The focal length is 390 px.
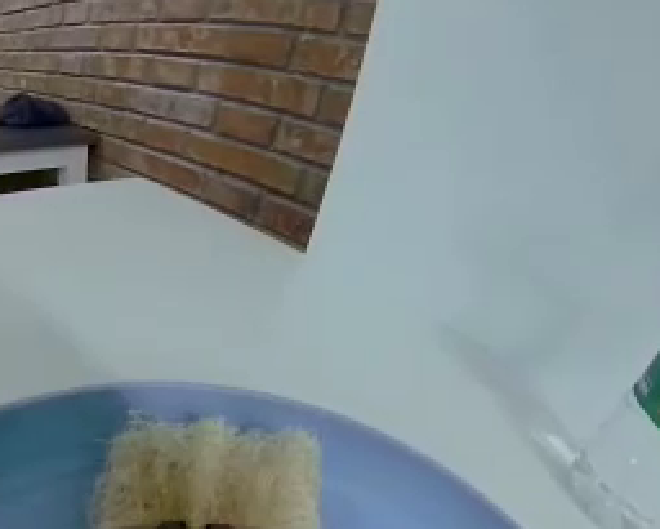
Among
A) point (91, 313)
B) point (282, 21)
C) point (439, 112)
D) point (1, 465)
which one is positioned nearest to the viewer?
point (1, 465)

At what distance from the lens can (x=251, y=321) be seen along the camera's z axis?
253 mm

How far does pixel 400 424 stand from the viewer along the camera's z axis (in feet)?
0.690

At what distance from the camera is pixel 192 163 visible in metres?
0.679

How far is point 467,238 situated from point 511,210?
1.54 inches

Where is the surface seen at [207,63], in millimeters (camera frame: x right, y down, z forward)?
(-186, -348, 618)

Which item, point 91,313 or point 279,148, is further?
point 279,148

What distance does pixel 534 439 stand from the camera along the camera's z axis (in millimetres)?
240

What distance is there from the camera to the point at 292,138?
589 millimetres

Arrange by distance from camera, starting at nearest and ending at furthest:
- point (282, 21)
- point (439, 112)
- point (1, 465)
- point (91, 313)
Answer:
point (1, 465) < point (91, 313) < point (439, 112) < point (282, 21)

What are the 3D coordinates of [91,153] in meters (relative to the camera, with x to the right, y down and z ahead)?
(-0.537, -0.285, 0.797)

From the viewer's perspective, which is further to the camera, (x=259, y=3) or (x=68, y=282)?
(x=259, y=3)

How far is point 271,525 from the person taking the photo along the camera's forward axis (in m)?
0.104

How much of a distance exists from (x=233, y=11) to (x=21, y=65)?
78.9cm

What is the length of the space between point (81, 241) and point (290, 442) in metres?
0.258

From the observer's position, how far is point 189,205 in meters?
0.425

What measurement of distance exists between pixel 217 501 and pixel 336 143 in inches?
20.57

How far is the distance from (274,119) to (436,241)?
1.216ft

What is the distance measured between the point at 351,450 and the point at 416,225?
0.757 feet

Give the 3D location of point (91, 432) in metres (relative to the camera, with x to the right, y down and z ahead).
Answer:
(-0.076, 0.055, 0.103)

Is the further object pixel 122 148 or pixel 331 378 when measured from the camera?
pixel 122 148

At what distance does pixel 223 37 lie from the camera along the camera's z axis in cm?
59.7

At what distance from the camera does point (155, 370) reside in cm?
18.0
